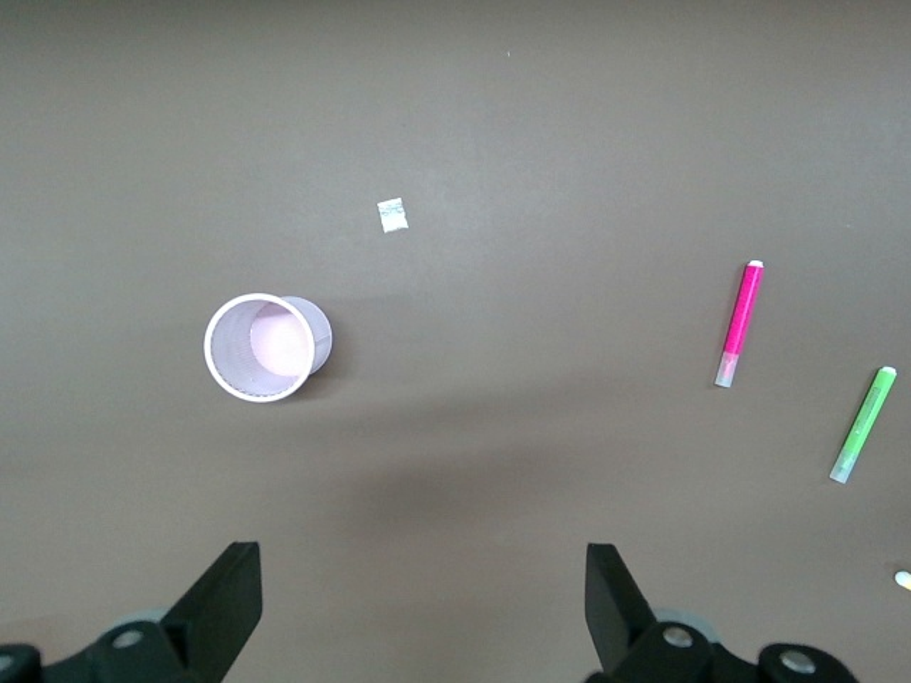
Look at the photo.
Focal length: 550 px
which direction should the robot hand go, and how much, to face the cup seen at x=266, y=342 straight on
In metres, please. -> Left: 0.179 metres and up: 0.035 metres
How far is the cup seen at x=266, y=342 beyond where the jaws currently end, along the gripper axis in metres? -> About 0.379 metres
